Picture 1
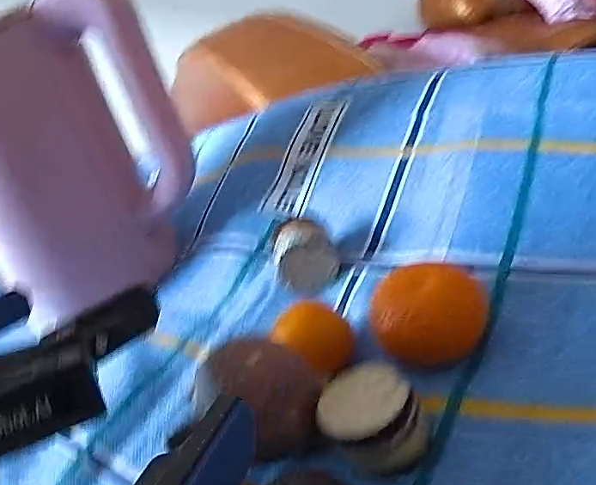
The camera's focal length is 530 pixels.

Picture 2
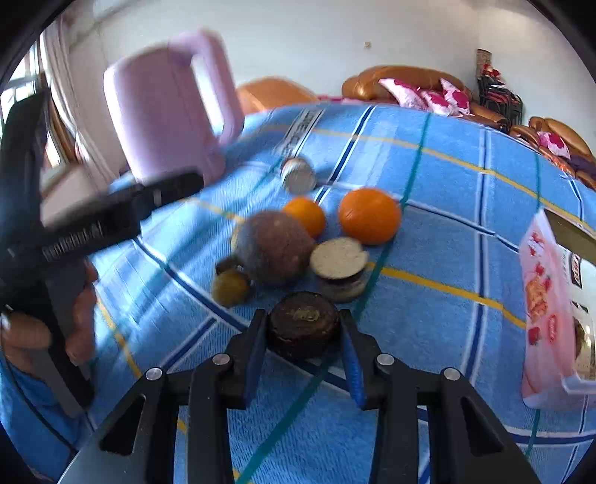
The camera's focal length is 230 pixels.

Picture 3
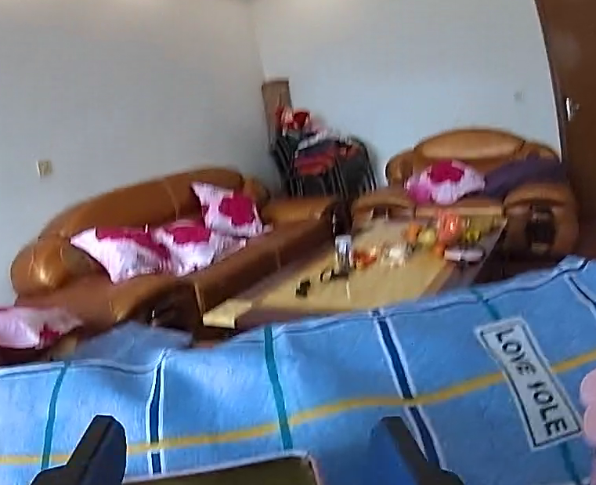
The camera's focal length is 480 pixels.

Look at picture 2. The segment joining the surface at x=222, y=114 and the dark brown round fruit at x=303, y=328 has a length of 24.1 centimetres.
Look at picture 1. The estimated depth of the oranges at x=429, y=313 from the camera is 19.2 centimetres.
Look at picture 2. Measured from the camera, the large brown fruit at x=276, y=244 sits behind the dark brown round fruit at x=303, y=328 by 2.5 centimetres.
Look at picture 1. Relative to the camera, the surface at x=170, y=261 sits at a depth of 37.5 centimetres.
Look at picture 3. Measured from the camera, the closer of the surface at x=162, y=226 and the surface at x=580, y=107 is the surface at x=162, y=226.
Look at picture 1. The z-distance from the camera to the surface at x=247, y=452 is 11.3 centimetres.
